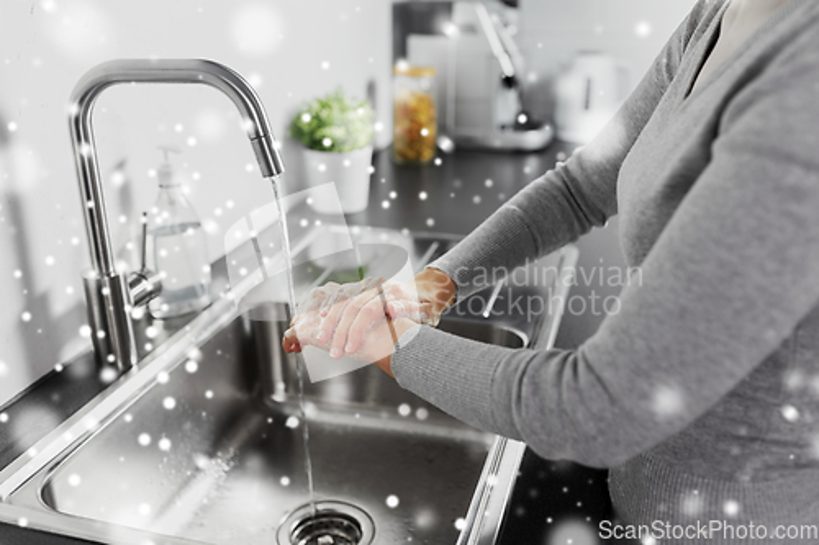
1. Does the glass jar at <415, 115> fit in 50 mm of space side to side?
No.
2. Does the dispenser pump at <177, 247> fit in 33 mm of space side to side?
No.
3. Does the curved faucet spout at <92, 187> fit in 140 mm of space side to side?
No.
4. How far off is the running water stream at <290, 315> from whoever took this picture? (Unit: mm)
Approx. 1068 mm.
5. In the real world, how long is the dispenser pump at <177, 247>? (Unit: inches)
Approx. 7.0 in.
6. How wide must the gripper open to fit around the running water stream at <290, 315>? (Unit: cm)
Approx. 0.7 cm.
